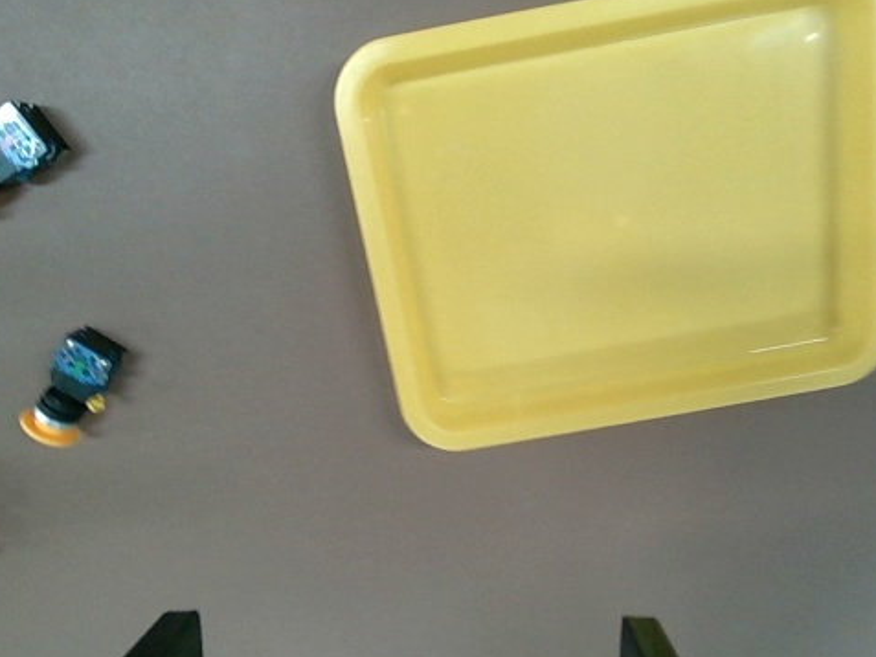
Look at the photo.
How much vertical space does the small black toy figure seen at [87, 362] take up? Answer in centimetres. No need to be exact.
3

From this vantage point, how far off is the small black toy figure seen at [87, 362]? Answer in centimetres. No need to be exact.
47

